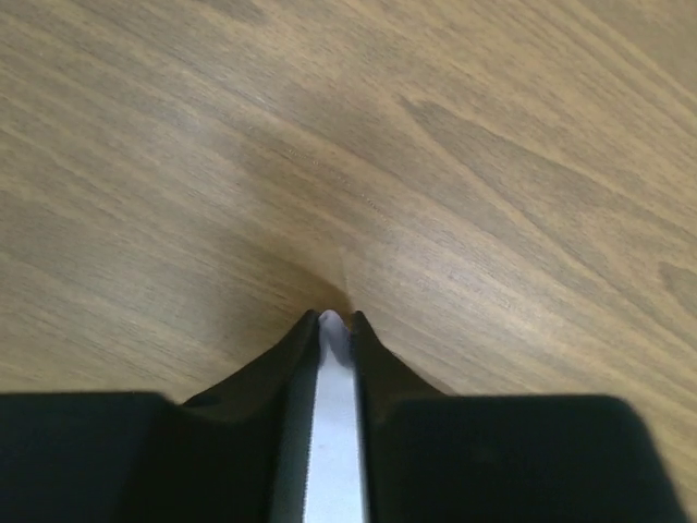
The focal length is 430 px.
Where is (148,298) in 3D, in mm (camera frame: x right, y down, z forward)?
(-69, 11, 143)

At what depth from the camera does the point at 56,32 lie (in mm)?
123

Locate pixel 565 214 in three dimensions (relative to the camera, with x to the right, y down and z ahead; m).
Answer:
(0.079, -0.019, 0.157)

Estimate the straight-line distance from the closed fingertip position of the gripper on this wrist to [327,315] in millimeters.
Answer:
3

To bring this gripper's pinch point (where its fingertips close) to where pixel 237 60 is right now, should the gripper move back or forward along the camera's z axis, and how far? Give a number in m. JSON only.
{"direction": "back", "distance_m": 0.018}

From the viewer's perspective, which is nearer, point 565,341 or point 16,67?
point 16,67

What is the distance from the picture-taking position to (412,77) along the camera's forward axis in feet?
0.46

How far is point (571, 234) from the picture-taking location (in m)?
0.16

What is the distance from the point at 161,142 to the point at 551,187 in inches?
5.29

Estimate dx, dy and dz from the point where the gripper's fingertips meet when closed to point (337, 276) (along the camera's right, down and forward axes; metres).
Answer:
(0.001, -0.015, 0.001)

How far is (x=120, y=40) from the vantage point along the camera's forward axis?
0.412ft

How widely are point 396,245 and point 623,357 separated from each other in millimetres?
109

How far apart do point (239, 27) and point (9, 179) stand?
3.33 inches

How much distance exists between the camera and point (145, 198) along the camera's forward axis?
13.6cm

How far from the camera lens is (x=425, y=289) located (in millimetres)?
156

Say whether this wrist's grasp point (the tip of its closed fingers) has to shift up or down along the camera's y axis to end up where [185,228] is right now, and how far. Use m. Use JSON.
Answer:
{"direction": "up", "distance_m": 0.031}

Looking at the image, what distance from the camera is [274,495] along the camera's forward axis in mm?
67

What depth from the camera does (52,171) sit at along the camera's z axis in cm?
13.1

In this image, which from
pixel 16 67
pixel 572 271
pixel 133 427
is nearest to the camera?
pixel 133 427

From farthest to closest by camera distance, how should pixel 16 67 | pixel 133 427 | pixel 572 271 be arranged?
pixel 572 271
pixel 16 67
pixel 133 427

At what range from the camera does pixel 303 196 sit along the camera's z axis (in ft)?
0.47

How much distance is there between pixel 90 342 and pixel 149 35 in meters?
0.10

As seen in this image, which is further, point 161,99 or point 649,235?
point 649,235

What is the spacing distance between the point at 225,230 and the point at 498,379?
4.66 inches

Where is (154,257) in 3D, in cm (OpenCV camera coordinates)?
(-6.5, -0.3, 14.1)

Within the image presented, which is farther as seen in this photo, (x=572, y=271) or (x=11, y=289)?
(x=572, y=271)

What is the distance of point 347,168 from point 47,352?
119mm
